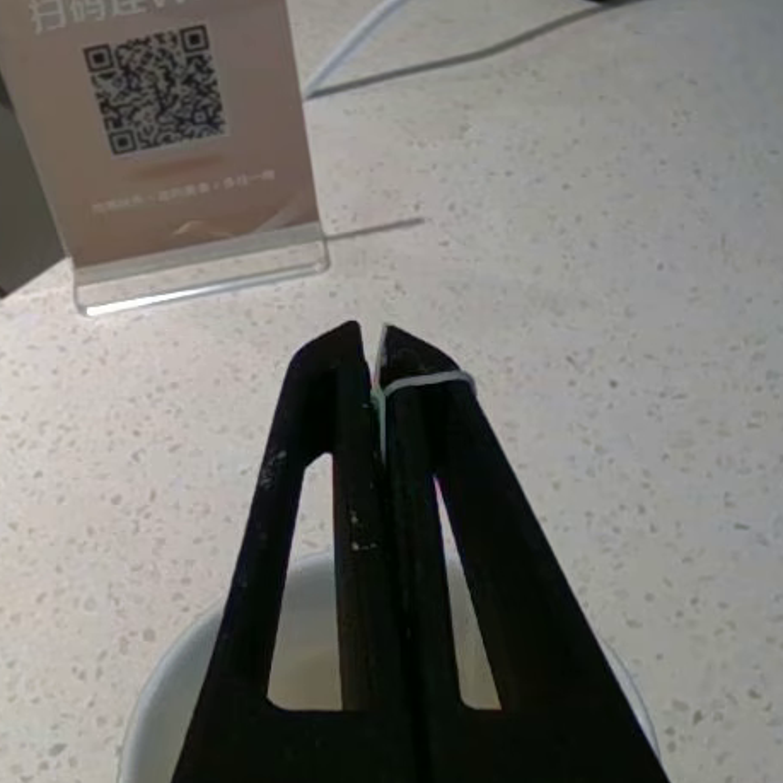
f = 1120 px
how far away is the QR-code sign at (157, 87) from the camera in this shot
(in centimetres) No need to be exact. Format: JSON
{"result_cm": 37}
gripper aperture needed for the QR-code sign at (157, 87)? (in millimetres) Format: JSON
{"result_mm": 41}
